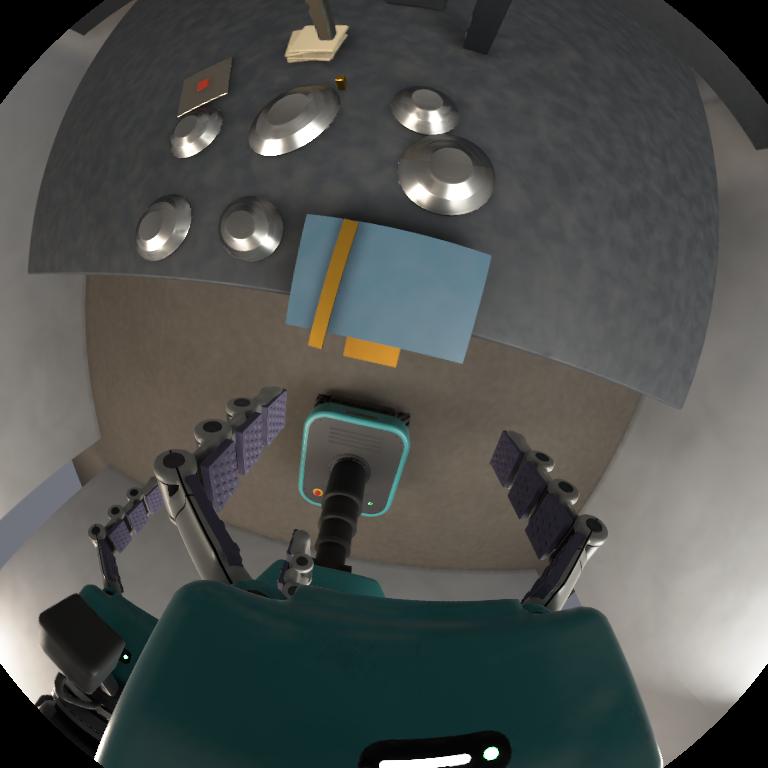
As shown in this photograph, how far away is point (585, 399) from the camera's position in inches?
54.08

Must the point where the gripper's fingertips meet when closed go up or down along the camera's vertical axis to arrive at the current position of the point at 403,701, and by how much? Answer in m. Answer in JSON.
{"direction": "down", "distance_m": 0.016}

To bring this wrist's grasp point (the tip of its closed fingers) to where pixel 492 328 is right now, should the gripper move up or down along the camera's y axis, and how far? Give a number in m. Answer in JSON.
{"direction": "up", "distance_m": 0.115}

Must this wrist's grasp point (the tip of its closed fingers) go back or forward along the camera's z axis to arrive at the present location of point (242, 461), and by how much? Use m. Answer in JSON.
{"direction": "back", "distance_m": 0.047}

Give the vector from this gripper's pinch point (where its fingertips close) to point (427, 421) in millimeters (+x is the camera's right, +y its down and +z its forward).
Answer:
(216, 167, 1290)

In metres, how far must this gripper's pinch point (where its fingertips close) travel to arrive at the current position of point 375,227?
0.302

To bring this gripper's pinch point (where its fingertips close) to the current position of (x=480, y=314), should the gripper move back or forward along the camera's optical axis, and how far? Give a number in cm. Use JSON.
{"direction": "forward", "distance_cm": 28.7}

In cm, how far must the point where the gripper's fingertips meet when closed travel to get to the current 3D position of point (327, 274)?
27.8

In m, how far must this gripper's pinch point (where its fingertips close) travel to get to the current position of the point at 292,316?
0.296

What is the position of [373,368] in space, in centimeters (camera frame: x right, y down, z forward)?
(-5.0, -7.3, 135.4)

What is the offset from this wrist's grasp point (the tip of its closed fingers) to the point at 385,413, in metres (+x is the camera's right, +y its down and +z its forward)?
(0.002, 0.112, 1.169)

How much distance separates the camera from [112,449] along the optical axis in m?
1.647

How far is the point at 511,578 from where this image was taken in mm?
1802

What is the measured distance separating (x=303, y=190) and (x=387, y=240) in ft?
0.599

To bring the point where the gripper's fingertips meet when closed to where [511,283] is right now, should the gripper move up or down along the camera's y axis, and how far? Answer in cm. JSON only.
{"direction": "up", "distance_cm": 18.8}

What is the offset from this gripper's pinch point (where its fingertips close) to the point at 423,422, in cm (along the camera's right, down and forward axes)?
(19.6, 17.2, 129.2)

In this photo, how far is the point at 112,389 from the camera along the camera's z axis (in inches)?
57.23

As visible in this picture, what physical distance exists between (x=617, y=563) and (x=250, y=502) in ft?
8.112

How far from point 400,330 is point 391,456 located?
93.5cm

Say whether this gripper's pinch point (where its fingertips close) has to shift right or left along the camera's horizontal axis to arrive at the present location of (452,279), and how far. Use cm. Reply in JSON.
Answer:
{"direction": "right", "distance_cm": 8.7}
